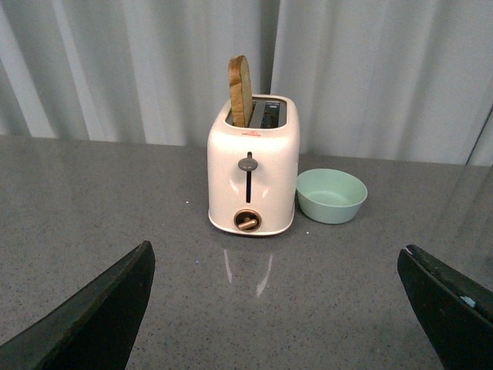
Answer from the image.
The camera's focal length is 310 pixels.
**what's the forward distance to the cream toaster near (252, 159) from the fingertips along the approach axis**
10.5 in

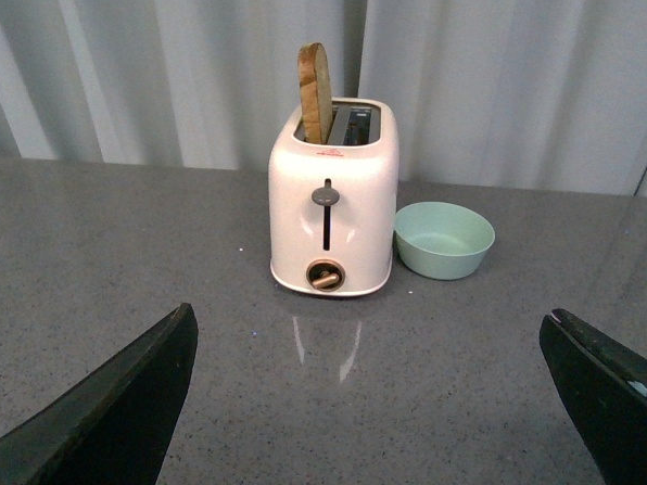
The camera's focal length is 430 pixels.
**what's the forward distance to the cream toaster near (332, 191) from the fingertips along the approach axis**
10.4 in

